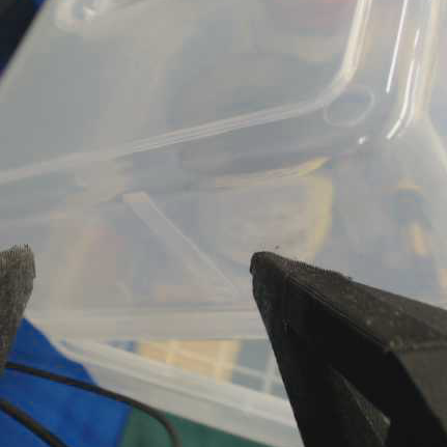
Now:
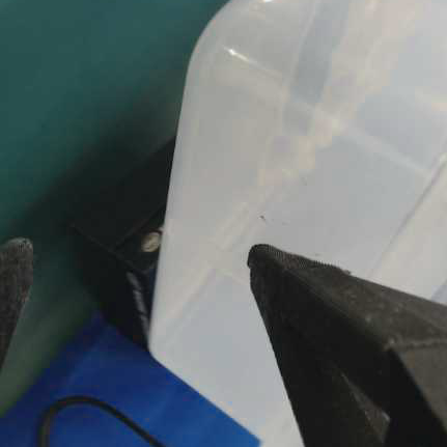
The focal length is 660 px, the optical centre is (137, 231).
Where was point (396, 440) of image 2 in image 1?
on the gripper
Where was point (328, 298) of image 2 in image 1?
on the gripper
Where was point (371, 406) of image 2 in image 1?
on the gripper
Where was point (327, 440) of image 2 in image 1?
on the gripper
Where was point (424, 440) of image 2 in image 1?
on the gripper
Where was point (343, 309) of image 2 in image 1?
on the gripper
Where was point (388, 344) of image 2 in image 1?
on the gripper
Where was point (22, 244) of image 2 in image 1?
on the gripper
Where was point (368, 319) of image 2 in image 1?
on the gripper
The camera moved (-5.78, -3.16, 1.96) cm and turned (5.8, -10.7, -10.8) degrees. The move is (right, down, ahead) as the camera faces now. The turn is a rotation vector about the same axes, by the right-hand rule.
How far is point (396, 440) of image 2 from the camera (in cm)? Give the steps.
Same point in image 1: it moves with the camera, so can't triangulate
Estimated depth ≈ 9.1 cm
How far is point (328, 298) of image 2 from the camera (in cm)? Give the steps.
Same point in image 1: it moves with the camera, so can't triangulate
Estimated depth ≈ 11.6 cm
